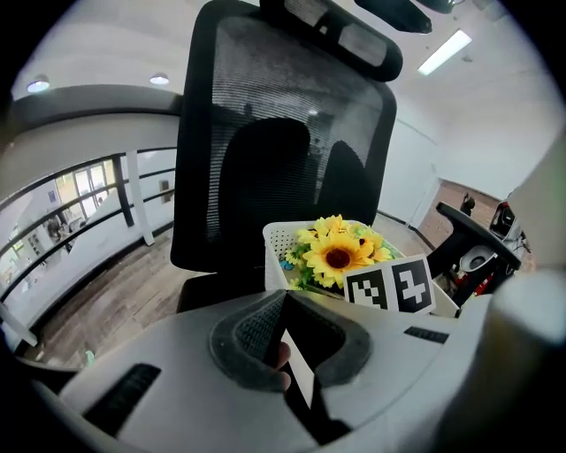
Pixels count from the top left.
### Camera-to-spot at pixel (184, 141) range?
I'd estimate 5.1 inches.

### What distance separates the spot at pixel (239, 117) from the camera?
5.9 inches.

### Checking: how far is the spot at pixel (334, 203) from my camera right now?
I'd say 10.8 inches.

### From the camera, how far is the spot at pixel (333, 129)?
Roughly 8.3 inches from the viewpoint.

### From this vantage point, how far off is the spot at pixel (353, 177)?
The spot at pixel (353, 177) sits about 10.5 inches away.

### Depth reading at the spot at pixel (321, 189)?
Estimated at 9.9 inches.

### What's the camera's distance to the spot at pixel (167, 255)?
It's roughly 27.8 inches from the lens.

